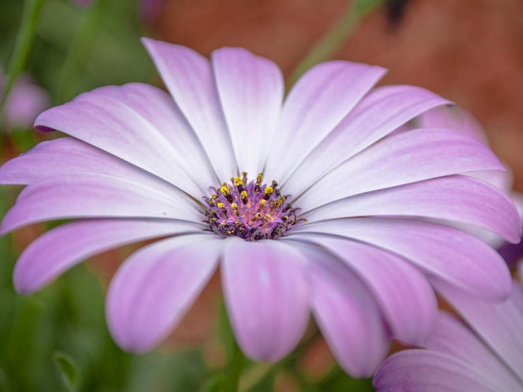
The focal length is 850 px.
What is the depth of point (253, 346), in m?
0.08
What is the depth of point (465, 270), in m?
0.09
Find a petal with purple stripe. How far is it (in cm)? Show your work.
Pixel: (428, 251)
Opposite edges: (296, 227), (510, 276)
Apparent size = √((510 - 296)² + (276 - 227)²) = 220 px
Physical size ≈ 2.4 cm
Distance = focal length × physical size / apparent size = 850 × 2.4 / 220 = 9.3 cm
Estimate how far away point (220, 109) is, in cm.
12.0
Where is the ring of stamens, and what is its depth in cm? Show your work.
Pixel: (249, 210)
Opposite edges: (207, 203), (296, 214)
Apparent size = √((296 - 207)² + (214 - 203)²) = 90 px
Physical size ≈ 1.3 cm
Distance = focal length × physical size / apparent size = 850 × 1.3 / 90 = 12.3 cm
